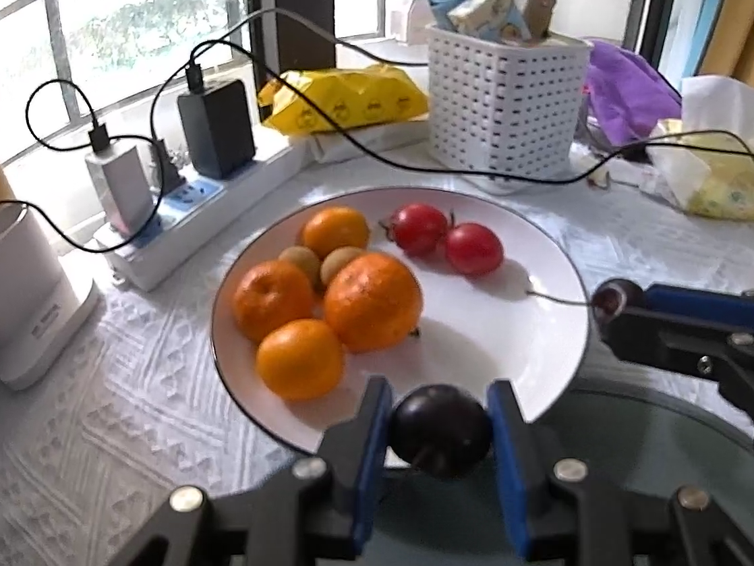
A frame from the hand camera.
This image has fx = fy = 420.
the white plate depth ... 7.9 inches.
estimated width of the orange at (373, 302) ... 1.6 inches.
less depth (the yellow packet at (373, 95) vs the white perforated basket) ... The white perforated basket.
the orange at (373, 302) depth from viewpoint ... 6.6 inches.
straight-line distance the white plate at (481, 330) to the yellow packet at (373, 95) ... 8.8 inches.
